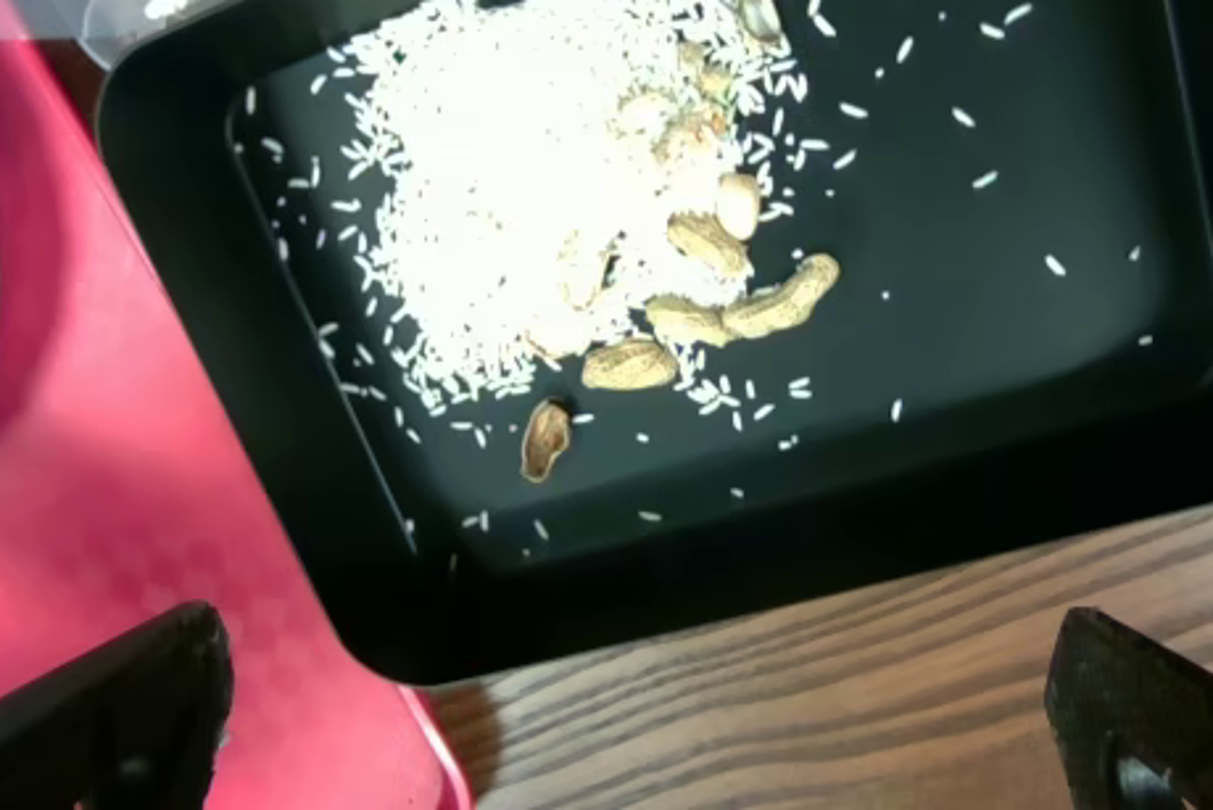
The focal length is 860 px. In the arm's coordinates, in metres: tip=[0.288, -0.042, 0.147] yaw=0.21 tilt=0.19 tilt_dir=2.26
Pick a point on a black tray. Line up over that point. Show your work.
Black tray: pixel (1153, 96)
Going straight down, the gripper lands at: (688, 317)
Gap right in the picture ≈ 0.115 m
Gap up in the picture ≈ 0.061 m
Picture right, in the arm's axes = (cos(yaw), sin(yaw)) = (cos(0.21), sin(0.21)) = (0.978, 0.208)
Picture up, in the arm's axes = (-sin(yaw), cos(yaw)) = (-0.208, 0.978)
Move = gap right × picture right + gap up × picture up = 0.115 × (0.978, 0.208) + 0.061 × (-0.208, 0.978) = (0.100, 0.084) m
Goal = tip + move = (0.288, -0.042) + (0.100, 0.084) = (0.388, 0.042) m
Distance to move = √(0.100² + 0.084²) = 0.131 m
Lined up before moving (within 0.02 m)? 0.131 ≥ 0.02, so no
